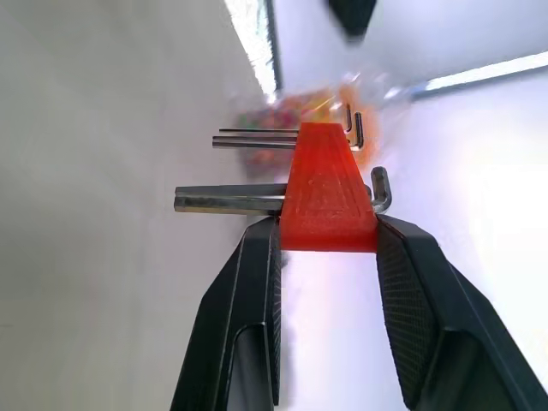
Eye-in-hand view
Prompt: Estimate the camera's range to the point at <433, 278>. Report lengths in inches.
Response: 2.6 in.

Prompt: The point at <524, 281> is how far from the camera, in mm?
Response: 544 mm.

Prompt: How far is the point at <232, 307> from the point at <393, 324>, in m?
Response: 0.040 m.

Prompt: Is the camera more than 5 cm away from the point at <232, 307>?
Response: Yep.

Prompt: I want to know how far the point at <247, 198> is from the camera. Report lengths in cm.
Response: 10.9 cm.

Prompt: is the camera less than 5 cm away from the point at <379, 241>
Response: Nope.

